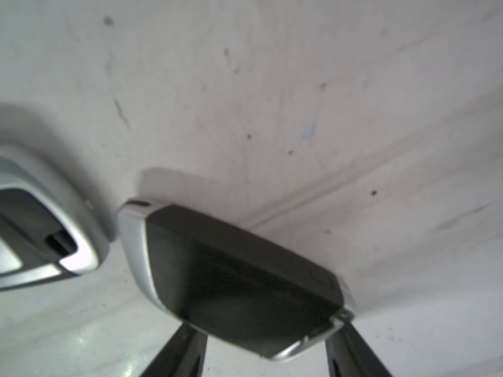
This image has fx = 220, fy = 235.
Compute the up-down displacement of the car key seen at (30, 233) from the gripper's pointing axis in the gripper's own frame.
=> 5.4cm up.
Is the car key seen at (30, 233) left or right of the robot hand?
=> Left.
